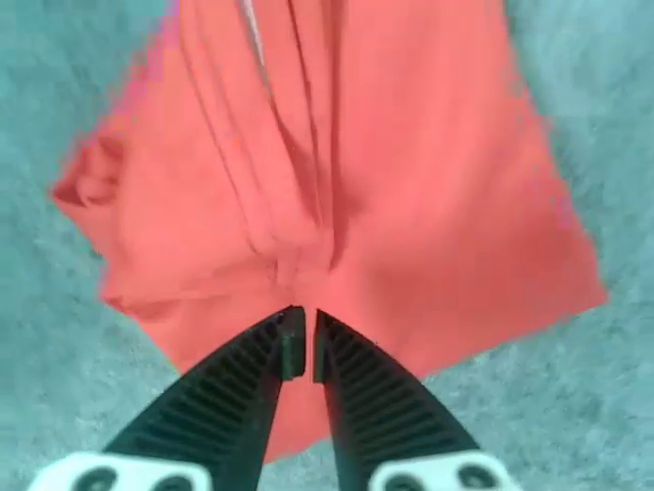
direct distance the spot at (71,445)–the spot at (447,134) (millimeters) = 220
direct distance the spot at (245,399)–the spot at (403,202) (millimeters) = 97
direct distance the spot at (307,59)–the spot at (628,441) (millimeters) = 223
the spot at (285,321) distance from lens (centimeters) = 12.5
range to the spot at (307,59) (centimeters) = 15.0
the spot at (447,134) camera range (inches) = 6.3
